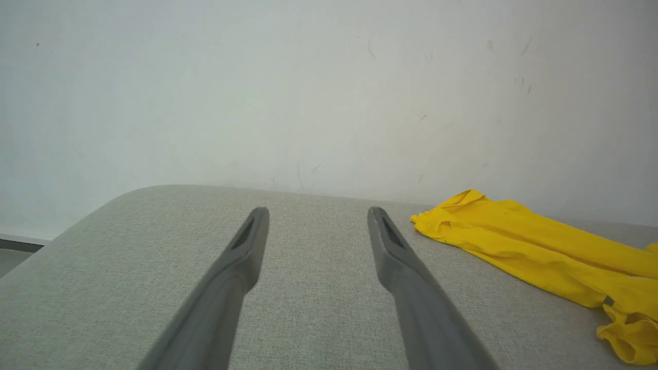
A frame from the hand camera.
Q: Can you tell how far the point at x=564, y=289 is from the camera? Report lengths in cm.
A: 24.2
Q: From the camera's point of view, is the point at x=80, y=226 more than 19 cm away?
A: Yes
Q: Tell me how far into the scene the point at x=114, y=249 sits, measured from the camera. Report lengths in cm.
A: 28.1
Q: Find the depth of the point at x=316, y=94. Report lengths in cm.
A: 47.8
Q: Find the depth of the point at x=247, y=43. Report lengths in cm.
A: 44.3
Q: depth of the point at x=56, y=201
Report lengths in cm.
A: 62.8
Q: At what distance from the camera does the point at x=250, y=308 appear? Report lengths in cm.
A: 21.9
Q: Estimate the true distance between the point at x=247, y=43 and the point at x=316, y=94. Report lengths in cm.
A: 15.0
